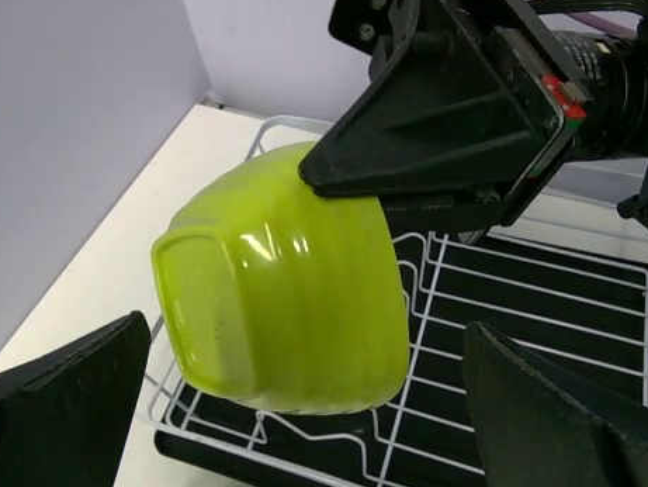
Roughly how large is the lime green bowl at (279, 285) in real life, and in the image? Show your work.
True span ≈ 8.7 cm
Edge pixels: (250, 160), (307, 412)
Span in pixels = √((307 − 250)² + (412 − 160)²) = 258 px
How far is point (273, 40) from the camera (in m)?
0.69
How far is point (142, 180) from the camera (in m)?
0.70
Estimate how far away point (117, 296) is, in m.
0.61
